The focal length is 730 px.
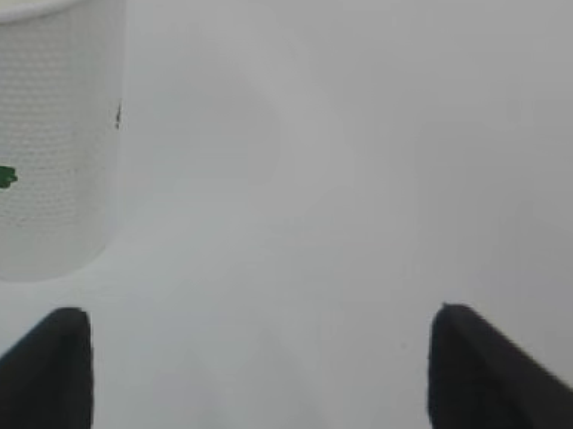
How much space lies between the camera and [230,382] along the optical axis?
0.241 metres

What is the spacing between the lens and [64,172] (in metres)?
0.227

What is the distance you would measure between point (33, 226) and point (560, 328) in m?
0.186

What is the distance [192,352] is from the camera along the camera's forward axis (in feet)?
0.814

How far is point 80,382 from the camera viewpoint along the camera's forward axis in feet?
0.358

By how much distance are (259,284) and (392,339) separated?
0.052 meters

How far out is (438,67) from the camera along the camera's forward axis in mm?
387

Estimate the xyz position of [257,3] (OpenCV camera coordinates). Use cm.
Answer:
(-1.7, -12.4, 42.3)

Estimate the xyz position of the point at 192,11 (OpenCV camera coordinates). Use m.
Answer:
(-0.054, -0.117, 0.412)

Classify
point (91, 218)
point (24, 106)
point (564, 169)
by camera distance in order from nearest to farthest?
point (24, 106) → point (91, 218) → point (564, 169)

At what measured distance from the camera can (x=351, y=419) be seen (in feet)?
0.773

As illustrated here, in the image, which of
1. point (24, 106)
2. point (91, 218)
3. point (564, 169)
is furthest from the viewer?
point (564, 169)

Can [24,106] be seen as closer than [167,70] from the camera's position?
Yes

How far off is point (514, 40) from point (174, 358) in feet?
0.899

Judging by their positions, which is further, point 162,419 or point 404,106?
point 404,106

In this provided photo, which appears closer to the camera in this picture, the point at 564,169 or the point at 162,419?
the point at 162,419

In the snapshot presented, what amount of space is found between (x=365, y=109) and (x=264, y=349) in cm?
14.9

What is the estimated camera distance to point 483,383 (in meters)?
0.098

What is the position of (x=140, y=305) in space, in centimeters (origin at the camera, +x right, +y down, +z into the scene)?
(-5.2, 3.2, 26.0)

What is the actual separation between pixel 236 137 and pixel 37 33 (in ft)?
0.513

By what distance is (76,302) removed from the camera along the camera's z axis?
259 mm

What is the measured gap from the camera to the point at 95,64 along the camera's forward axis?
20.6cm

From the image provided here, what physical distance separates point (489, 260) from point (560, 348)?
0.138ft
